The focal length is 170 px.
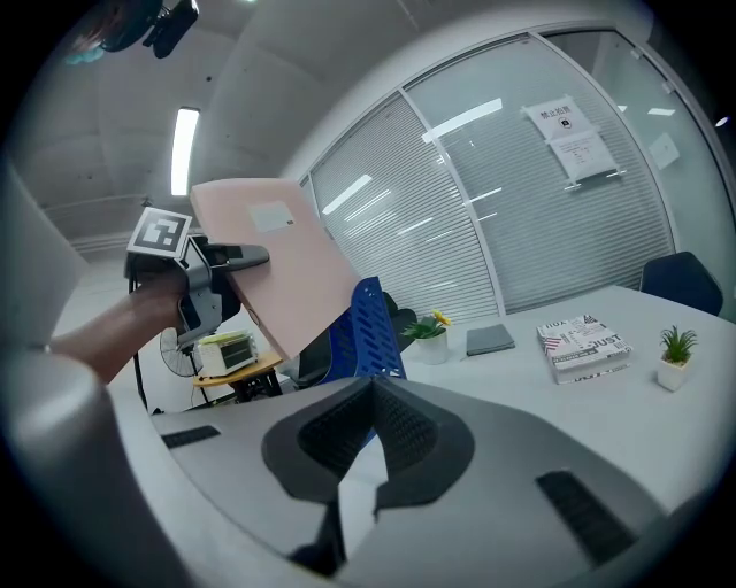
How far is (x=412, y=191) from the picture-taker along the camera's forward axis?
938 mm

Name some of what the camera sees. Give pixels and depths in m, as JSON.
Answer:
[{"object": "file holder", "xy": [374, 327], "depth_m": 0.364}]

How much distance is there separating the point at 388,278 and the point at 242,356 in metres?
1.319

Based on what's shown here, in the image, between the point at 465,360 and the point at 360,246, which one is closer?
the point at 465,360

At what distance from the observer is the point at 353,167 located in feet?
3.847

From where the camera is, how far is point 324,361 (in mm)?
1209

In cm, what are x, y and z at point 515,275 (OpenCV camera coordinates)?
(69.2, -8.2, 69.1)

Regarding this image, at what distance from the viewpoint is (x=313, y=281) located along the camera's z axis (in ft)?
1.001

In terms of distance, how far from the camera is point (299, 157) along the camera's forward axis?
158.2 centimetres

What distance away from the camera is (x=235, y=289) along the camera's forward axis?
21.8cm

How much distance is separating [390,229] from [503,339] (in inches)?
34.23

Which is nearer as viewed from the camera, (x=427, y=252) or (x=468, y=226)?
(x=468, y=226)

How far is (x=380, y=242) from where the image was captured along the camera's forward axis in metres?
1.127

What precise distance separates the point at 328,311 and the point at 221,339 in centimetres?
126.3

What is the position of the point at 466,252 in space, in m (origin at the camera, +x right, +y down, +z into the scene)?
(0.489, -0.207, 0.818)

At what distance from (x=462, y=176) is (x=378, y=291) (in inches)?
33.34

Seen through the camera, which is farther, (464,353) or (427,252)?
(427,252)

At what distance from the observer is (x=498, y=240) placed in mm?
718
